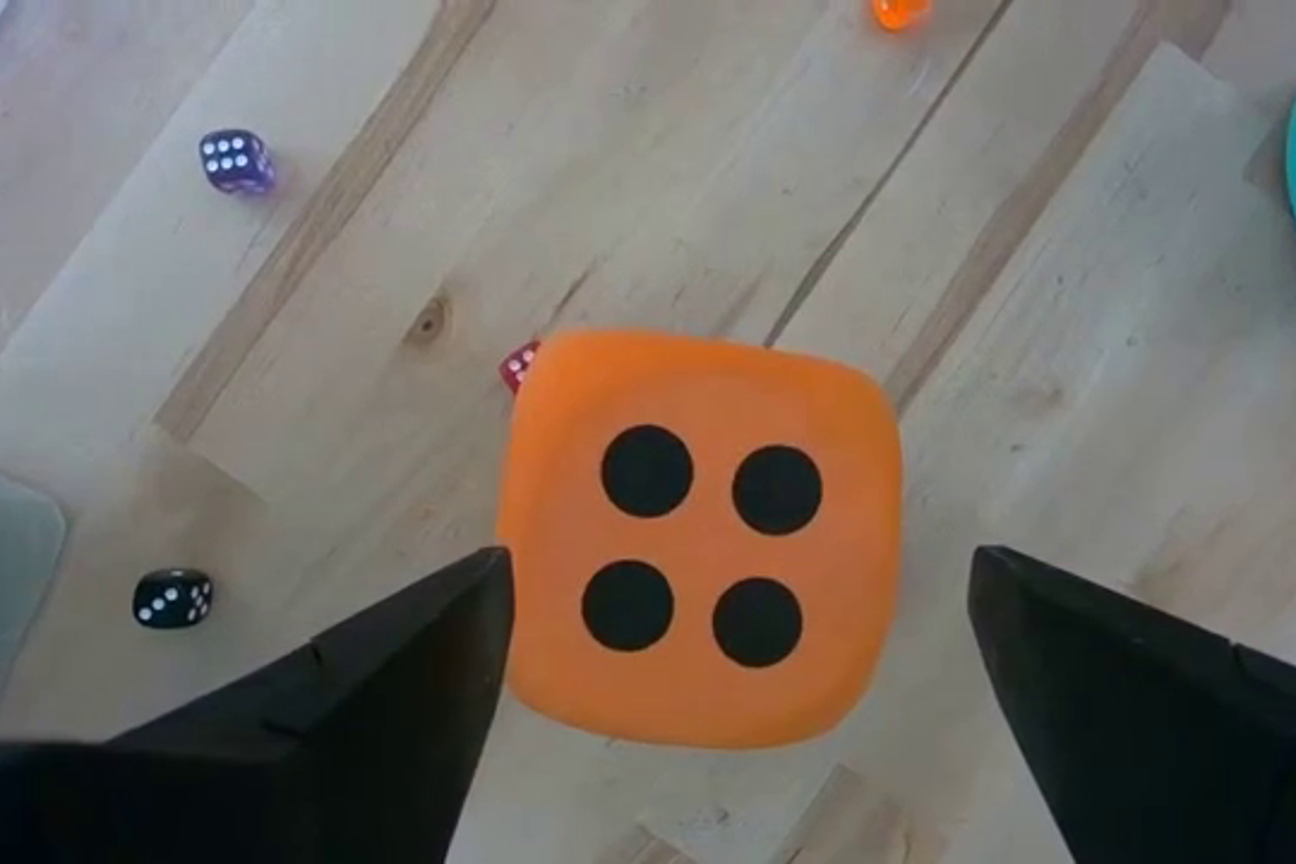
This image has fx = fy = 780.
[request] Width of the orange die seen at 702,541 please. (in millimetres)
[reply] Looks like 78 millimetres.
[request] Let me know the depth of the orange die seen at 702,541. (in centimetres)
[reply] The camera is 15 centimetres from the orange die seen at 702,541.
